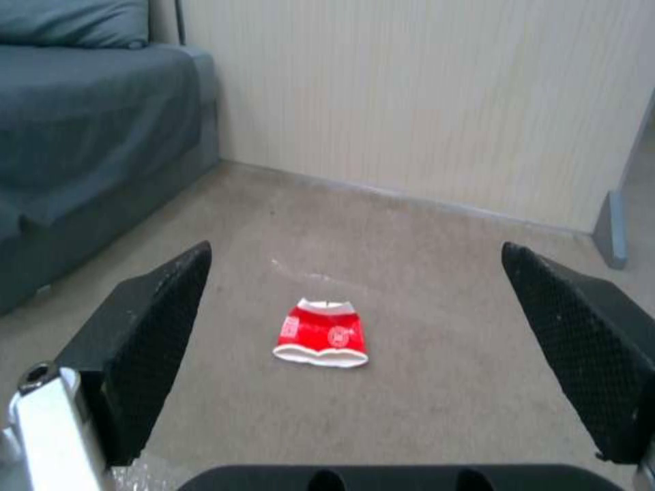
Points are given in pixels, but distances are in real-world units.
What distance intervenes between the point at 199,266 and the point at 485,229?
1.014 m

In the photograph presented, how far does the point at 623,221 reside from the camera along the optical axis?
0.882 meters

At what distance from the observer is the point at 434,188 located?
1.081m

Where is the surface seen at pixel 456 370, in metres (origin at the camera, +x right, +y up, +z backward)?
(0.227, -0.167, -0.594)

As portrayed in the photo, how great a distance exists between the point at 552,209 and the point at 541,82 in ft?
0.948

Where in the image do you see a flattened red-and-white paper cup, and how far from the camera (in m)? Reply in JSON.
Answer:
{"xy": [321, 334], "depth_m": 0.623}

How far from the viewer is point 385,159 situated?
109.2cm

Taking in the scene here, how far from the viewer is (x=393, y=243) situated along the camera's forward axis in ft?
2.964

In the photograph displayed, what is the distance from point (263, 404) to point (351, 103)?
30.11 inches

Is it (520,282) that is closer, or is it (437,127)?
(520,282)

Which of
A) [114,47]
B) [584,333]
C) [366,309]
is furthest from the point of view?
[114,47]

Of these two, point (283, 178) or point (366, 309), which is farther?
point (283, 178)

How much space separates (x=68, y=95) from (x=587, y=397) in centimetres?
84.9

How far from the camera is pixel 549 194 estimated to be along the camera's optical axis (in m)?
0.983

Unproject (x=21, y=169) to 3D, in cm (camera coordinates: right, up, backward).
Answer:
(-53.9, 10.1, -57.9)

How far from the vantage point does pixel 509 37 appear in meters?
0.862

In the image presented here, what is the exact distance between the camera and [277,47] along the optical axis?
1.054 meters

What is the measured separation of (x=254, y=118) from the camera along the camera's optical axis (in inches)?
46.23
